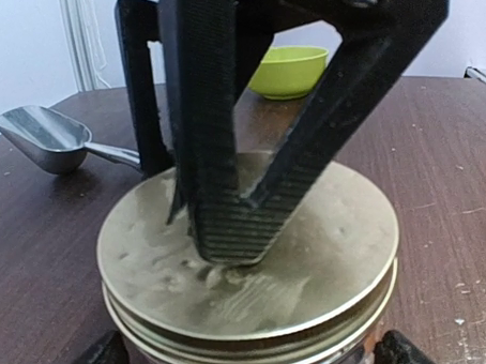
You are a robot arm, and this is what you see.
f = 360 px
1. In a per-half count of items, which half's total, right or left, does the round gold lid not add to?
Left.
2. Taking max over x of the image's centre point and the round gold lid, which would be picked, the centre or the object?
The object.
